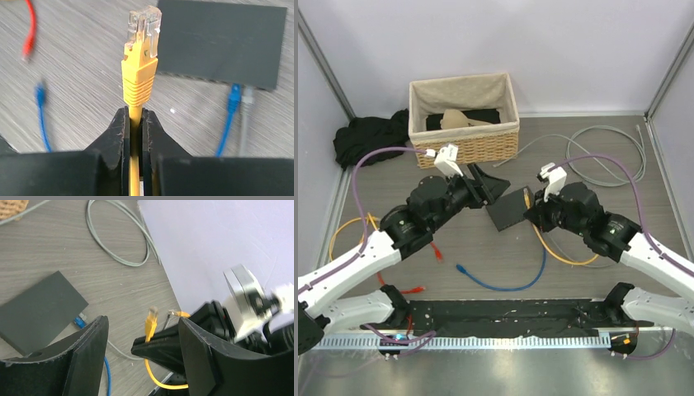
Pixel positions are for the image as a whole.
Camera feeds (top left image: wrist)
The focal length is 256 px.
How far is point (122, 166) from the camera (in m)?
0.09
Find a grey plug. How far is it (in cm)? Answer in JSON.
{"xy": [248, 97], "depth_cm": 29.7}
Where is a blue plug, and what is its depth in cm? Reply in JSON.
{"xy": [233, 96], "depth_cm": 30.1}
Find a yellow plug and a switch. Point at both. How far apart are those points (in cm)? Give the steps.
Yellow plug: at (142, 37), depth: about 9.2 cm
Switch: at (220, 49), depth: about 30.8 cm
Offset in the image plane: about 9.7 cm
Depth offset = 30.8 - 9.2 = 21.6 cm
Distance = sqrt(offset in the image plane^2 + depth offset^2) = sqrt(9.7^2 + 21.6^2) = 23.7 cm
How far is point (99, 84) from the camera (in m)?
0.36
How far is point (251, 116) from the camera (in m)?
0.31
